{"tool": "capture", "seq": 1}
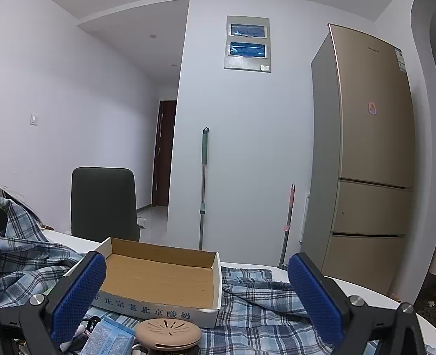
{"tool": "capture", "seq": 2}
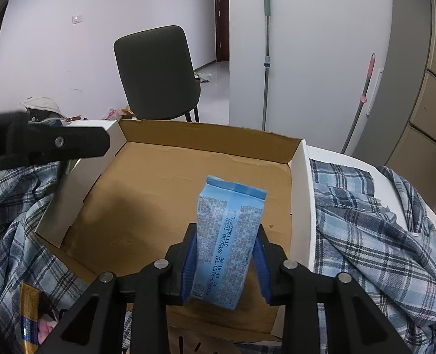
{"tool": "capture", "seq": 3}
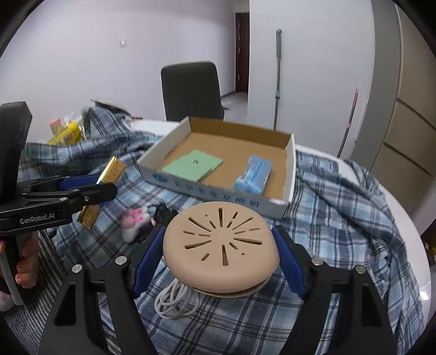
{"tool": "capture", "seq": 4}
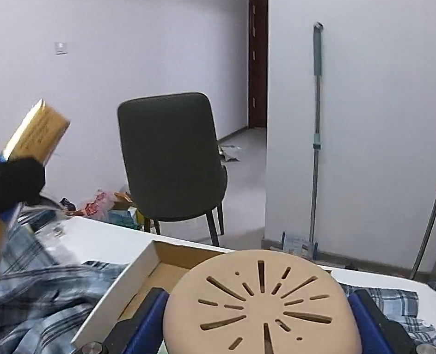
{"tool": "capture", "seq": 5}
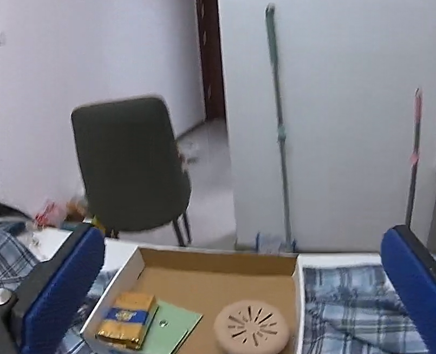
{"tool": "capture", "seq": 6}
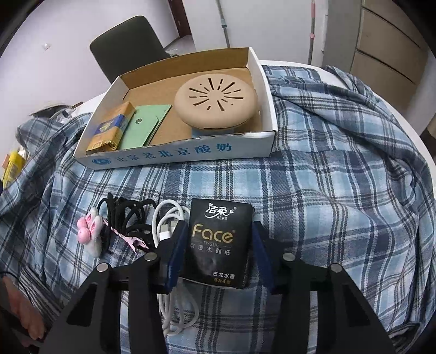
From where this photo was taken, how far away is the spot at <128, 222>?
Around 13.1 centimeters
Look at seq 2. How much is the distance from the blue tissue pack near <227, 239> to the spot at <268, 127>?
Around 128.2 centimeters
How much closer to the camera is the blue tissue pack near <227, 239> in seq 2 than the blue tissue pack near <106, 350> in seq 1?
3.8 centimeters
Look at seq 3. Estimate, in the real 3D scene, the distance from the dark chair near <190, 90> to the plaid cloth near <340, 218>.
Around 101.7 centimeters
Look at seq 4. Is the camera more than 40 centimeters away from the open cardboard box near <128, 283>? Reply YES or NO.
NO
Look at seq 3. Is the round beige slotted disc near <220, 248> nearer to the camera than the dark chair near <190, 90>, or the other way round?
The round beige slotted disc
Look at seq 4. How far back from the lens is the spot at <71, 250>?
Around 44.4 centimeters
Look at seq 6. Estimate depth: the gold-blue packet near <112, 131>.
Around 17.2 centimeters
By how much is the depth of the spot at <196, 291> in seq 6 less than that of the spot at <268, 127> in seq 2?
115.7 centimeters
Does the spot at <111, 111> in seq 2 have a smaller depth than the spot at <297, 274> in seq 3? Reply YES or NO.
NO
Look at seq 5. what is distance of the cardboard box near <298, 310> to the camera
Around 36.8 centimeters
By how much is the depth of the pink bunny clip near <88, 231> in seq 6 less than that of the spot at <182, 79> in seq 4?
261.8 centimeters
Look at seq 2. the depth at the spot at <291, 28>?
Around 73.2 centimeters
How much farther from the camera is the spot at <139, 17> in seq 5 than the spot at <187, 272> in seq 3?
271.7 centimeters
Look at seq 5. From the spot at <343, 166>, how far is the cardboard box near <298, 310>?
Around 111.1 centimeters
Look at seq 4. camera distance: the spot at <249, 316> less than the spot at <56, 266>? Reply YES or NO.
YES
